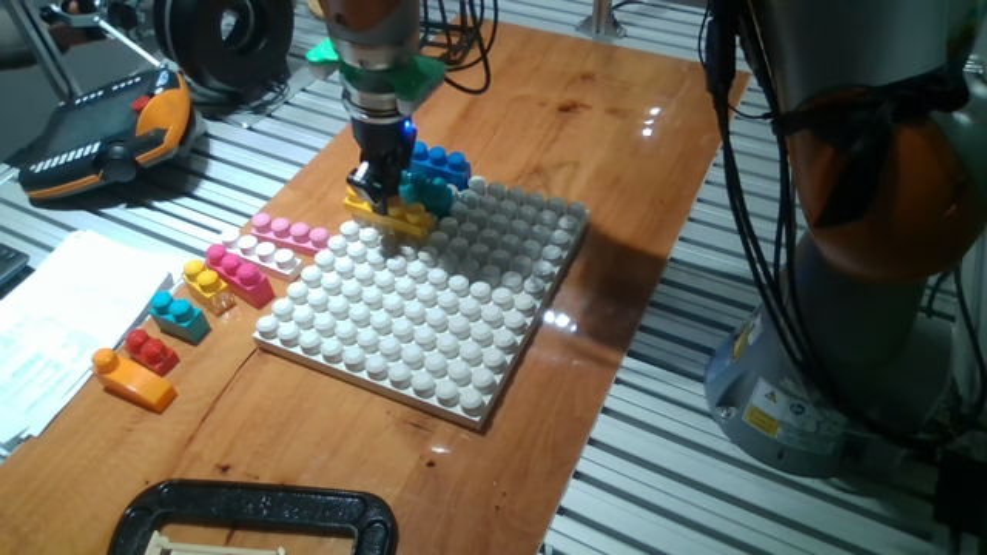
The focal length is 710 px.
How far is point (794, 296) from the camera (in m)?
0.681
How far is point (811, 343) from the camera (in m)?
0.665
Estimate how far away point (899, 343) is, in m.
0.649
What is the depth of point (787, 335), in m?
0.680
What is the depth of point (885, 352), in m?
0.650
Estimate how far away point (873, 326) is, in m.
0.649
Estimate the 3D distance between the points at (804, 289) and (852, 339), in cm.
6.2
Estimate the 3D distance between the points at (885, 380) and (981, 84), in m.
0.272
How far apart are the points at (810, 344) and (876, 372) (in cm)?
6.3
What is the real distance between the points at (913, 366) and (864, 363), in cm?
5.8
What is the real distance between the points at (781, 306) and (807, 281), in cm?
3.3
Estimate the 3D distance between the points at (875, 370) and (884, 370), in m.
0.009
